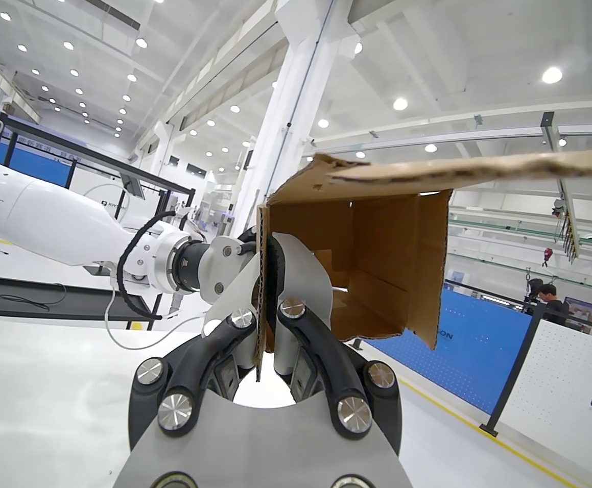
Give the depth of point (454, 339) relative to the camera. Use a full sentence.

The estimated depth of point (454, 339) from the camera is 2.432 m.

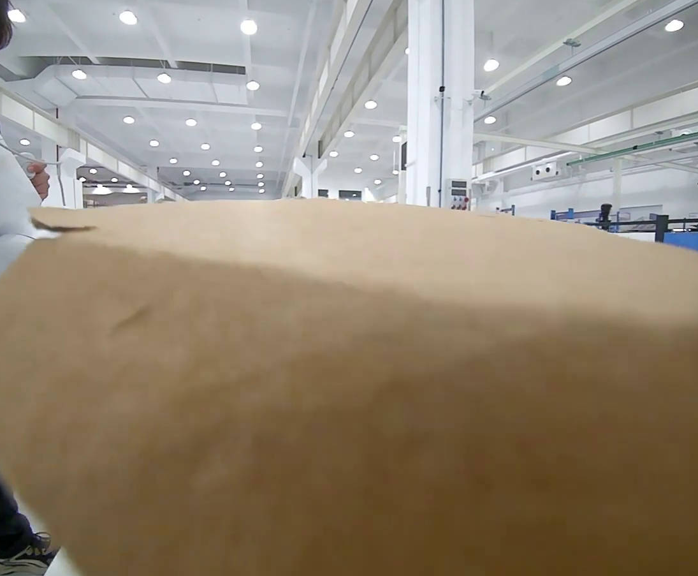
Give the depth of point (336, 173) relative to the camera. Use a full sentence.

The estimated depth of point (336, 173) from the camera is 5.017 m.

